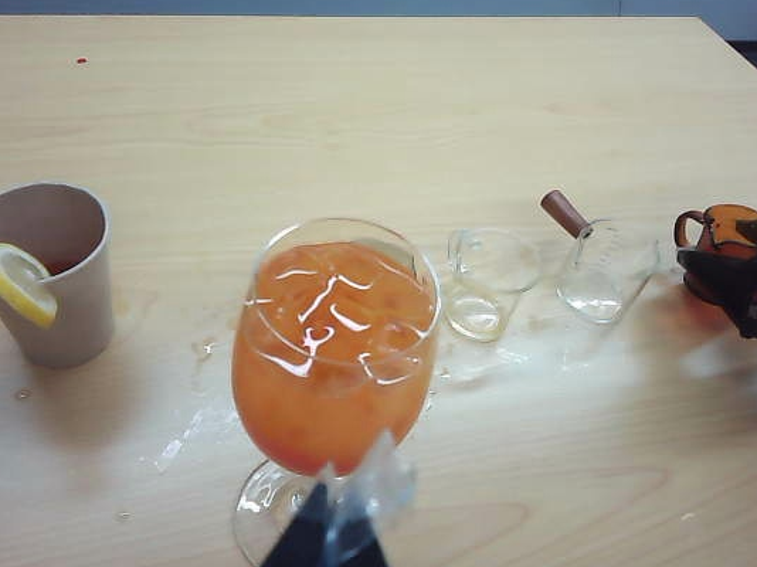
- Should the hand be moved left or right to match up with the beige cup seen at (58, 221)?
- To bring the tool in line with the beige cup seen at (58, 221), nudge it left.
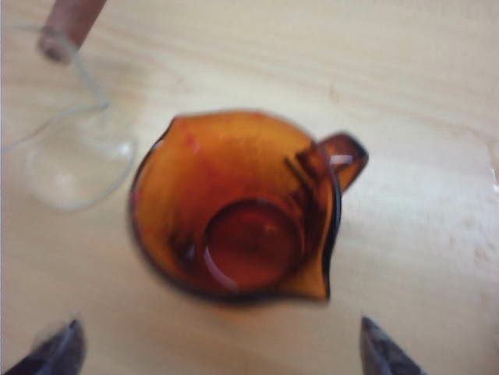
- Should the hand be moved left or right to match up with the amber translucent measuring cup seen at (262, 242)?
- To bring the tool in line with the amber translucent measuring cup seen at (262, 242), nudge it right.
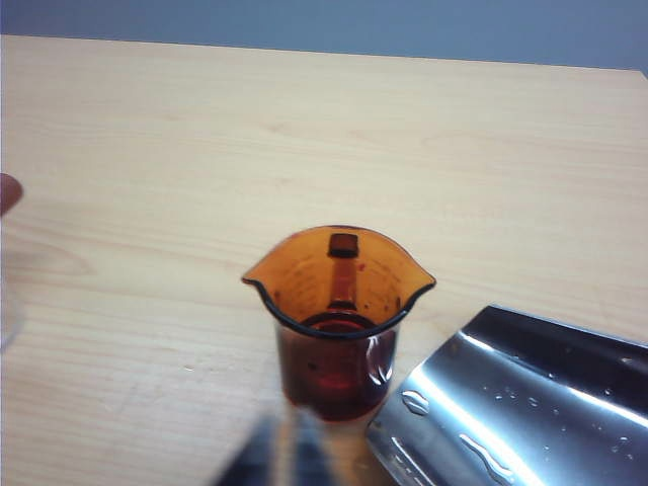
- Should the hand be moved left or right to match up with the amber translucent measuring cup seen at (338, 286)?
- To bring the tool in line with the amber translucent measuring cup seen at (338, 286), nudge it right.
